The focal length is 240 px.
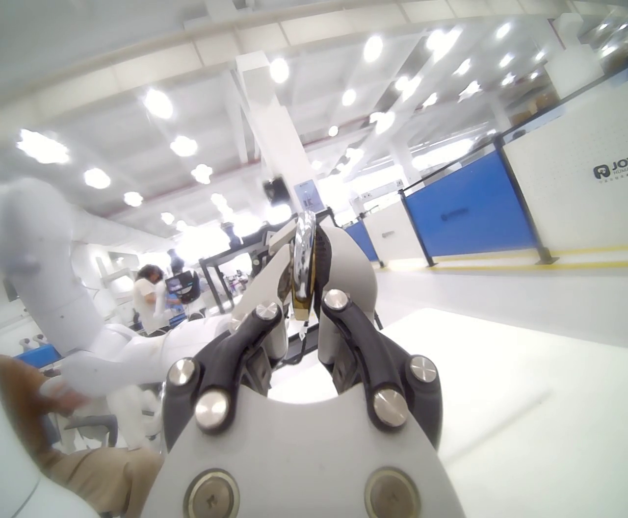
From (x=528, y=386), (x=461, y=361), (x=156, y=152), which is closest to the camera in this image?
(x=528, y=386)

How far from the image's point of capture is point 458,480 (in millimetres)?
239

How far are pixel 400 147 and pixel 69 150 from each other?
640.8 centimetres

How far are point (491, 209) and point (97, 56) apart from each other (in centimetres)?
425.3

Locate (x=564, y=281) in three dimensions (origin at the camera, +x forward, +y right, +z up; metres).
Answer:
(1.487, 1.734, -0.227)

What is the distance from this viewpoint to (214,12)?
2.417 meters

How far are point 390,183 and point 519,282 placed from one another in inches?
194.58

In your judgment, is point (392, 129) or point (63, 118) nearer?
point (63, 118)

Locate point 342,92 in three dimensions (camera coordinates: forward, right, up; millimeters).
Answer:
(4194, 584, 2812)

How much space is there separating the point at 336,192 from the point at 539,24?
502.0 centimetres

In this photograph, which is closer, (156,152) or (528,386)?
(528,386)

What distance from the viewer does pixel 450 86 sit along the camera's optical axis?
486.4 cm

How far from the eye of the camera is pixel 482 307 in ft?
5.705

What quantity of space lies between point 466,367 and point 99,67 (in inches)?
150.13

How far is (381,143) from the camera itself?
5.735 m

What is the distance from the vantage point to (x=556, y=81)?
12.884 ft

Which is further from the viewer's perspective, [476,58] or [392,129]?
[392,129]

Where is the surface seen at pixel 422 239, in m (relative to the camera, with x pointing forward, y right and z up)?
(2.998, 1.437, 0.117)

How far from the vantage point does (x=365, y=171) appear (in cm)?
629.9

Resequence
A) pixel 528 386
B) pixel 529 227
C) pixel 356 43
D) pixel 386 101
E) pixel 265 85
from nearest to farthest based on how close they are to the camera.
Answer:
pixel 528 386 → pixel 529 227 → pixel 265 85 → pixel 356 43 → pixel 386 101

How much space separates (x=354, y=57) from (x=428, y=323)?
4.273m

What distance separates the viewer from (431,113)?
5.737 metres

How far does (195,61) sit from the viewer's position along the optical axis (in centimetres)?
247.6
